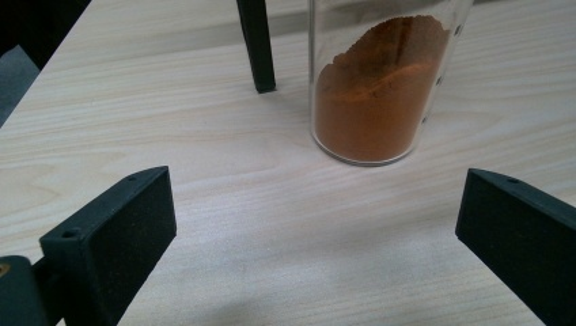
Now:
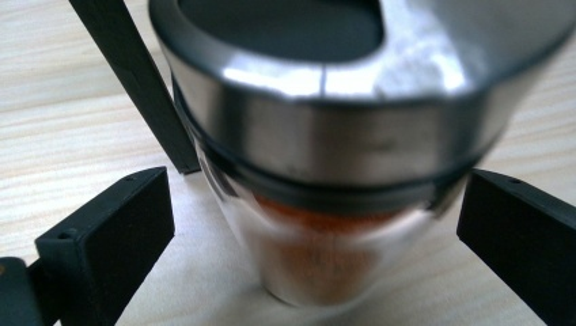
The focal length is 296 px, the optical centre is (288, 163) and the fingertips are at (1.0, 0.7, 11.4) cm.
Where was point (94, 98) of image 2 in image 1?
[185, 51]
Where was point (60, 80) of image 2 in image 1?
[157, 42]
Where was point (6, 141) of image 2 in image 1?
[120, 76]
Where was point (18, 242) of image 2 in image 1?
[126, 132]
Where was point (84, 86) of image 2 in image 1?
[177, 44]
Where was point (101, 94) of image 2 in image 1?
[190, 49]
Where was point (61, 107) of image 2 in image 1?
[161, 57]
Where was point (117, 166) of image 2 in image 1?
[207, 89]
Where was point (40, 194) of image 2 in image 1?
[147, 105]
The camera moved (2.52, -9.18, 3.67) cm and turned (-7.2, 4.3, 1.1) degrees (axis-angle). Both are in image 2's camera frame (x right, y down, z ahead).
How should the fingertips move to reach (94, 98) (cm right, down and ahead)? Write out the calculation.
Same point in image 1: (185, 51)
Lens distortion: small
With the camera's turn undone = (185, 51) rotated by (7.2, -4.3, -1.1) degrees = (150, 4)
Disparity in y = 4 - 98 = -94 px
Pixels from centre = 4 - 163 = -159 px
Depth = (focal length · move down - pixels from centre · move ahead) / disparity = (296 · (-9.18) - (-159) · 3.67) / (-94) = (-2717.28 - (-583.53)) / (-94) = -2133.75 / (-94) = 22.7 cm
Right of the camera ≈ -15.0 cm
Down from the camera ≈ -5.1 cm
From the fingertips = (right, down, depth) - fingertips = (-15.0, -5.1, 22.7) - (1.0, 0.7, 11.4) = (-16.0, -5.8, 11.3) cm
Between the fingers? no
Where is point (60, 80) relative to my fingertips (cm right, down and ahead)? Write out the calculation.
Same point in image 1: (157, 42)
Lens distortion: small
With the camera's turn undone = (157, 42) rotated by (7.2, -4.3, -1.1) degrees = (117, -7)
Disparity in y = -7 - 80 = -87 px
Pixels from centre = -7 - 163 = -170 px
Depth = (focal length · move down - pixels from centre · move ahead) / disparity = (296 · (-9.18) - (-170) · 3.67) / (-87) = (-2717.28 - (-623.9)) / (-87) = -2093.38 / (-87) = 24.1 cm
Right of the camera ≈ -18.8 cm
Down from the camera ≈ -6.8 cm
From the fingertips = (right, down, depth) - fingertips = (-18.8, -6.8, 24.1) - (1.0, 0.7, 11.4) = (-19.8, -7.5, 12.7) cm
Between the fingers? no
